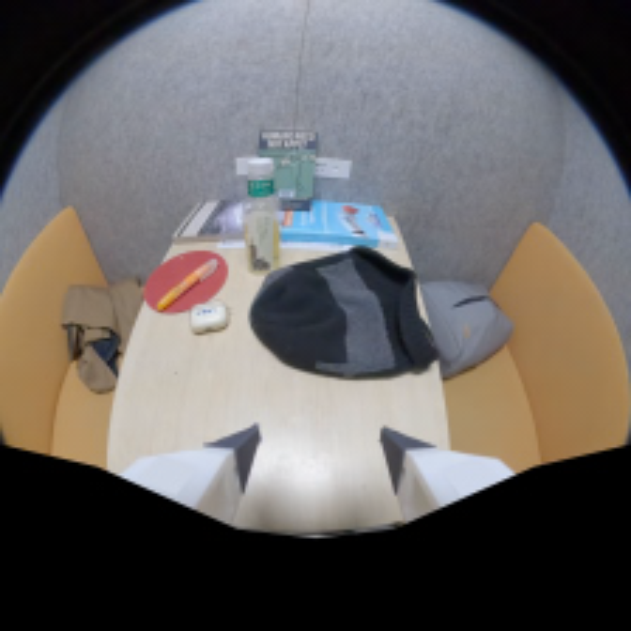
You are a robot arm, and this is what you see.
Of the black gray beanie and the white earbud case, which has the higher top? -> black gray beanie
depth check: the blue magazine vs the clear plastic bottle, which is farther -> blue magazine
